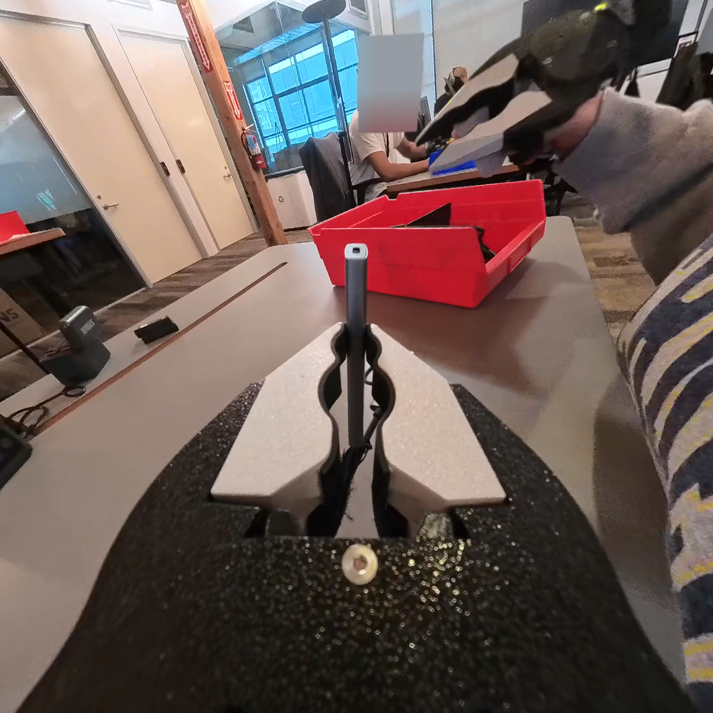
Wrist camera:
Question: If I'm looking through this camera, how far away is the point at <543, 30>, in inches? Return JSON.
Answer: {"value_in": 10.1}

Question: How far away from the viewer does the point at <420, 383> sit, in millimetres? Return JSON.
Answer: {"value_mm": 96}

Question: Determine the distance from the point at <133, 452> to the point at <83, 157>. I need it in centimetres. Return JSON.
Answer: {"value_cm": 433.3}

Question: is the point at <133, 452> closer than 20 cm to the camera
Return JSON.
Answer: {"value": false}

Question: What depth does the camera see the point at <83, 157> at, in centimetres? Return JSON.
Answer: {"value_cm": 305.9}

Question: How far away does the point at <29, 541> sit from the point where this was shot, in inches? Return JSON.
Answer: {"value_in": 9.4}

